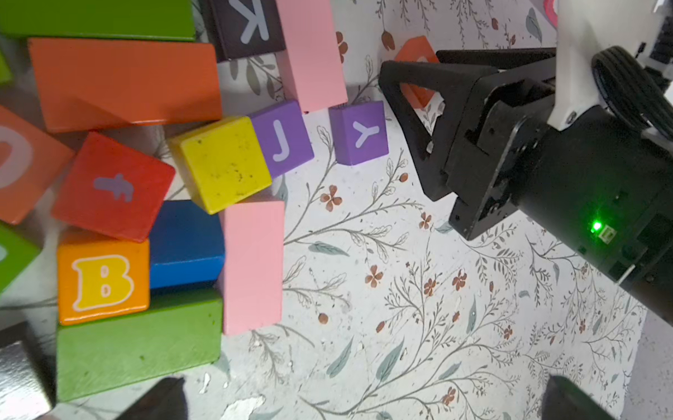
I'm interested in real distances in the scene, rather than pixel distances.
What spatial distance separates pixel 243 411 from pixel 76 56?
0.18 metres

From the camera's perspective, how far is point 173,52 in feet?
0.50

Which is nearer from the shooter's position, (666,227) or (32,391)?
(666,227)

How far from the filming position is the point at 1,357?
0.14 meters

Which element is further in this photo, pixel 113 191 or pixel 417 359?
pixel 417 359

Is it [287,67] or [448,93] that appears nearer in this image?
[448,93]

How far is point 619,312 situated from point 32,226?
67.5 cm

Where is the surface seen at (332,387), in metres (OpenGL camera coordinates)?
(-0.002, -0.106, -0.250)

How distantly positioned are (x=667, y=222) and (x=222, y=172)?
16.4 cm

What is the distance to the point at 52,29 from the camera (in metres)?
0.13

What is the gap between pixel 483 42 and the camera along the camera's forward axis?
26.8cm

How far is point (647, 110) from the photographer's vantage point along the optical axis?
0.12 metres

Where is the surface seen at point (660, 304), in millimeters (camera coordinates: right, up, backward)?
(113, -31, -122)

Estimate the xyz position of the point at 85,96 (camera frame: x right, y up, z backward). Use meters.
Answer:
(-0.088, 0.038, -0.141)

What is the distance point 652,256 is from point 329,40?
6.35 inches

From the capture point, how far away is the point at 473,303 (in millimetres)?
322

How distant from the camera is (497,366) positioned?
36.3 cm

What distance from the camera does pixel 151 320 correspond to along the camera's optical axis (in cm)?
16.7

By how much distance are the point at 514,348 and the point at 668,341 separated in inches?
19.47

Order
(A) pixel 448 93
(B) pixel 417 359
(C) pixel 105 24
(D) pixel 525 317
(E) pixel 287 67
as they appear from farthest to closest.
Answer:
(D) pixel 525 317
(B) pixel 417 359
(E) pixel 287 67
(A) pixel 448 93
(C) pixel 105 24

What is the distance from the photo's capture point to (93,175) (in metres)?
0.14

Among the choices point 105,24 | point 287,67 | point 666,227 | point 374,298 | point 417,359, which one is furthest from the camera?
point 417,359

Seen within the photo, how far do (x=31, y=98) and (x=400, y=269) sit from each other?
21.0cm
